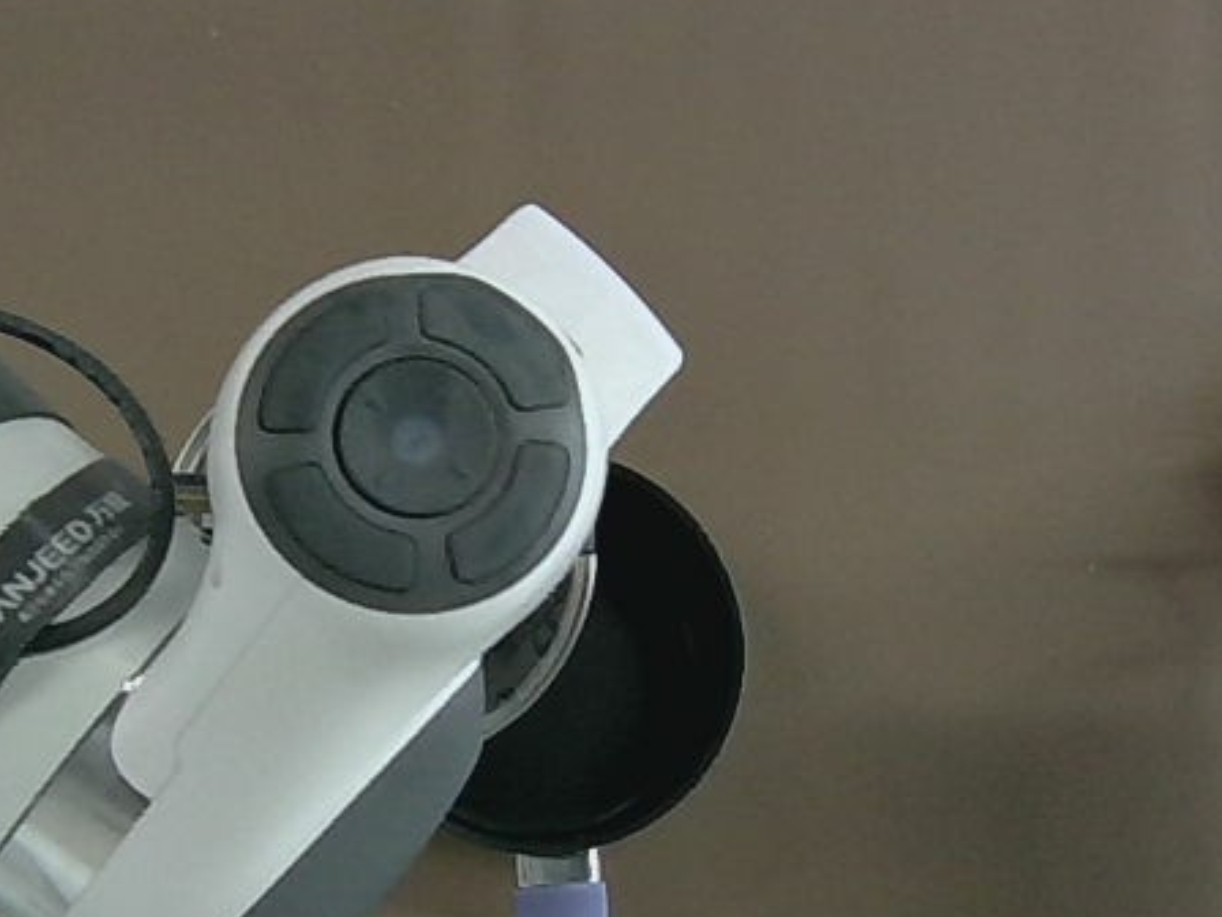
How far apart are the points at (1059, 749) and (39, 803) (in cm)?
60.9
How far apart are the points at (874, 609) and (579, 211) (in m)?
0.24
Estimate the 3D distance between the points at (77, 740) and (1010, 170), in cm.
67.8
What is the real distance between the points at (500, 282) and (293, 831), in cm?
55.8
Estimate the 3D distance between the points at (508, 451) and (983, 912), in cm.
57.1
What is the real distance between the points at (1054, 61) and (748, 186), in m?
0.17
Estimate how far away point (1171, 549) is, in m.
0.89
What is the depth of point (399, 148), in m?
0.92
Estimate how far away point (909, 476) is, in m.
0.89
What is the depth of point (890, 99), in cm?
92.2
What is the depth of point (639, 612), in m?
0.37
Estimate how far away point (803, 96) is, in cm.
92.2
